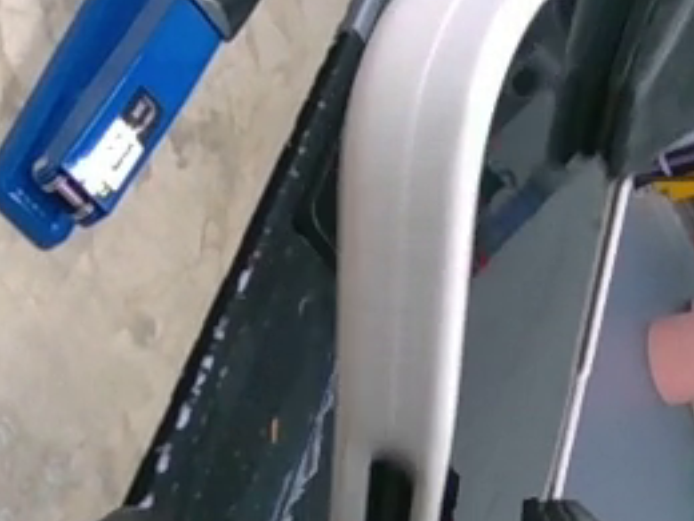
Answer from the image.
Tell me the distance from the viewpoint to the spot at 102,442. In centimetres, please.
About 38.5 centimetres.
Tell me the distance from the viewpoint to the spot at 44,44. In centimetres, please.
About 40.3 centimetres.
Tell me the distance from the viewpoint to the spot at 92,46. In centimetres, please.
About 40.8 centimetres.
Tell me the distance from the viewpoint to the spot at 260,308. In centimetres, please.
About 46.7 centimetres.
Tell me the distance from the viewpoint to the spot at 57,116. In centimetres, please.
About 38.7 centimetres.
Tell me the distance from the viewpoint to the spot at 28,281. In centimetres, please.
About 37.4 centimetres.
